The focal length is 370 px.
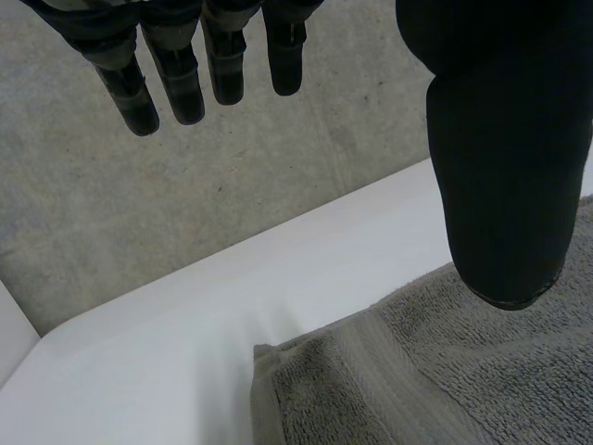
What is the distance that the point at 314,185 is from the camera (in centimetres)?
67.5

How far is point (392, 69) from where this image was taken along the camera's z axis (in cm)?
67.2

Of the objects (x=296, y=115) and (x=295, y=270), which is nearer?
(x=295, y=270)

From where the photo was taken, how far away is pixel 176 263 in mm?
628

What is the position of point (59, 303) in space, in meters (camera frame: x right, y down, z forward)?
(-0.389, 0.128, 0.590)

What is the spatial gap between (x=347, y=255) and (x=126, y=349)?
0.281 m

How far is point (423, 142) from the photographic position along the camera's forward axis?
2.373 ft

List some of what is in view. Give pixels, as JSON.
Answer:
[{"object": "cloth", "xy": [417, 380]}]

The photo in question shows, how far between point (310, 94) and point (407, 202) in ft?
0.864

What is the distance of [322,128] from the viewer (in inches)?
25.92

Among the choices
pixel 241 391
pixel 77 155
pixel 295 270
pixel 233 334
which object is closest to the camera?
pixel 241 391

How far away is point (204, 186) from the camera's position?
0.618 metres

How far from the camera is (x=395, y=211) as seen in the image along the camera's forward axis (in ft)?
1.688

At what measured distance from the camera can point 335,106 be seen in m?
0.657

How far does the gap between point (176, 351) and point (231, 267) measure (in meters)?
0.186

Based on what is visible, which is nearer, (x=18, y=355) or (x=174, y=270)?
(x=18, y=355)

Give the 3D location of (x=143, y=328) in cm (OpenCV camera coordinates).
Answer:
(-19.5, 13.0, 45.7)

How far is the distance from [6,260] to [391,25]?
0.754 metres
